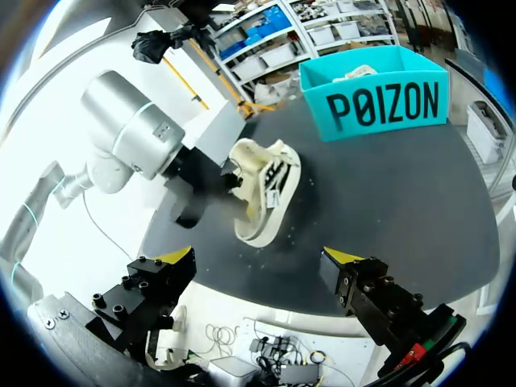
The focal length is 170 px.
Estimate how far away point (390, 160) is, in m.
0.282
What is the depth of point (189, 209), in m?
0.227
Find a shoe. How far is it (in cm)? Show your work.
Position in the image: (262, 194)
Edges: (265, 147), (265, 246)
Span in the image = 246 - 147 = 99 px
Actual span ≈ 20.2 cm
Distance from the camera = focal length · actual span / span in the image = 170 · 20.2 / 99 = 34.7 cm
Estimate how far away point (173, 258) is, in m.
0.087
